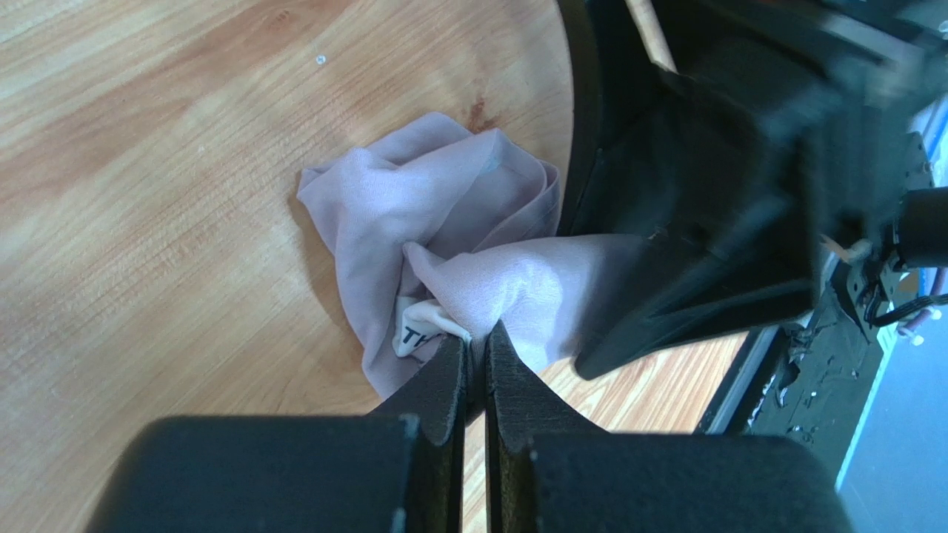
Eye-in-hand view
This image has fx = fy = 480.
1. From the jaws, how far left or right is the underwear at (444, 211)? Reply in plain English.
The side offset from the fingertips to the underwear at (444, 211) works out to 1.2 centimetres left.
2. How far forward must the end effector still travel before its fingertips draw level with the underwear at (444, 211)? Reply in plain English.
The approach depth from the fingertips to the underwear at (444, 211) is about 4.3 centimetres.
